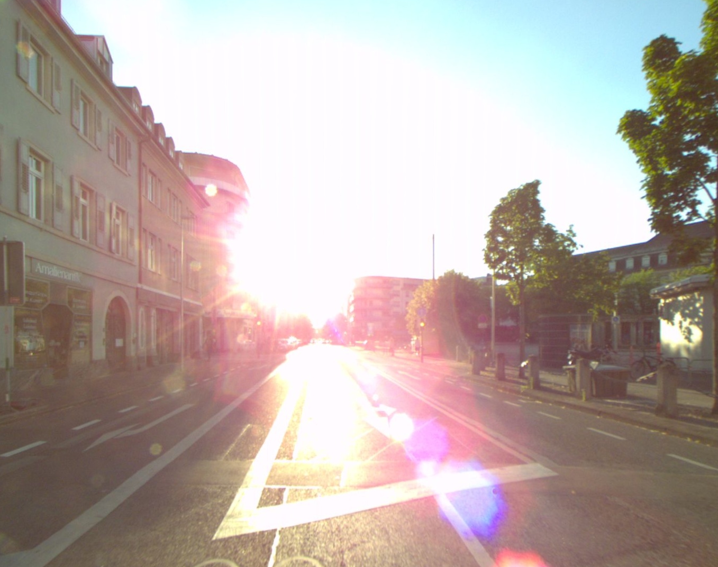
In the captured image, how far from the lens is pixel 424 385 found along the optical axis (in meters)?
16.5

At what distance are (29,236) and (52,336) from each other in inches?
216

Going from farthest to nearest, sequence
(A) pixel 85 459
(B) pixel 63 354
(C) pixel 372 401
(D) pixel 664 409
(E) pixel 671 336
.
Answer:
(E) pixel 671 336, (B) pixel 63 354, (C) pixel 372 401, (D) pixel 664 409, (A) pixel 85 459

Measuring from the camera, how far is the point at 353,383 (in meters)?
16.5

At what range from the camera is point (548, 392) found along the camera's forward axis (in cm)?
1416

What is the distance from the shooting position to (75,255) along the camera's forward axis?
54.1 feet

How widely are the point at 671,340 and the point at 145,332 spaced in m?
25.4

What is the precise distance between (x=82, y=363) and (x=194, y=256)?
16.2 meters

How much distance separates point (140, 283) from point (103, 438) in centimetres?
1518

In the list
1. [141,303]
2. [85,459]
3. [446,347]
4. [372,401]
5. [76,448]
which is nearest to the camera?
[85,459]

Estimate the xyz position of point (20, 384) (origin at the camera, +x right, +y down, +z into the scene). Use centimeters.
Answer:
(-940, 282, 1282)

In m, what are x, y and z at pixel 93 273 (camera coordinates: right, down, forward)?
(-9.86, -0.30, 17.71)

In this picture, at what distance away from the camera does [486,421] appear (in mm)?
9500

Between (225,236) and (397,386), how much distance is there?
39.3 metres

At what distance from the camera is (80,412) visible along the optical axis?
10612 millimetres

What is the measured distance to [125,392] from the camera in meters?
13.9

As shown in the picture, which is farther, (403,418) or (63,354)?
(63,354)

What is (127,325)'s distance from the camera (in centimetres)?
2108

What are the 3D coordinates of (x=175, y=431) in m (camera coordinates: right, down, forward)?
(-3.46, 2.79, 8.66)

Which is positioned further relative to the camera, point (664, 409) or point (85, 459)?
point (664, 409)

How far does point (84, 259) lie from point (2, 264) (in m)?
8.31

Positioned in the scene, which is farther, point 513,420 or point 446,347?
point 446,347

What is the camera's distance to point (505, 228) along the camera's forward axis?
1788 cm
